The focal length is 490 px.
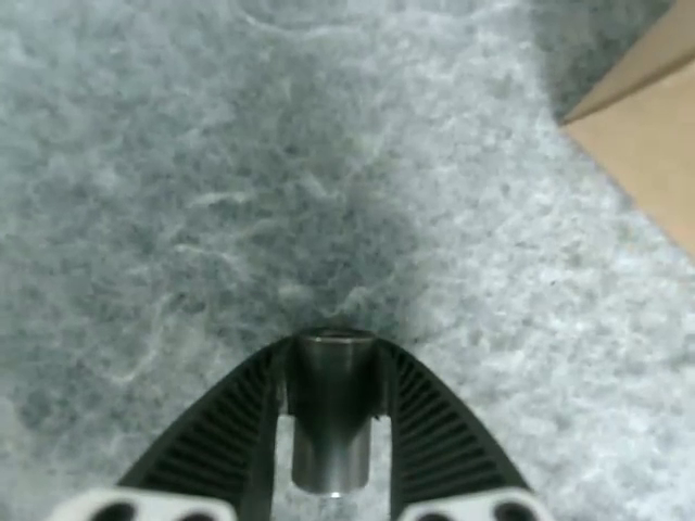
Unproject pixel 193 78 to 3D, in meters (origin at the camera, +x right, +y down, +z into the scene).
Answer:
(-0.040, -0.043, 0.116)

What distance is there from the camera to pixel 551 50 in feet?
0.378

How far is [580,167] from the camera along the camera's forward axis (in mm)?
118

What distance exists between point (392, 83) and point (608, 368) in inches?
3.45

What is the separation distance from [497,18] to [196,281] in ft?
0.312

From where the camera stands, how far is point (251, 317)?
0.121 meters

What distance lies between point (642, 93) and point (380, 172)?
0.055 meters

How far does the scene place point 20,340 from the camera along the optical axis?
0.122 meters

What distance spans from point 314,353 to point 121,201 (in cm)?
6.0

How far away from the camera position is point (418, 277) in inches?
4.73

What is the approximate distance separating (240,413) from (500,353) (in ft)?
0.210

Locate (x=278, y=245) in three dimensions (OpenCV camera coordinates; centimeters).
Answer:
(-2.0, -0.4, 11.9)

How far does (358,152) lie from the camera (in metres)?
0.117

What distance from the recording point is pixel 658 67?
0.265 ft

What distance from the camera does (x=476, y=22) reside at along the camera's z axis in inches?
4.51

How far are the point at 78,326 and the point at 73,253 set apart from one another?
1.8 cm

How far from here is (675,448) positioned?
124 millimetres

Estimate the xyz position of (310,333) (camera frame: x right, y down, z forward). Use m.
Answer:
(-0.012, 0.017, 0.111)
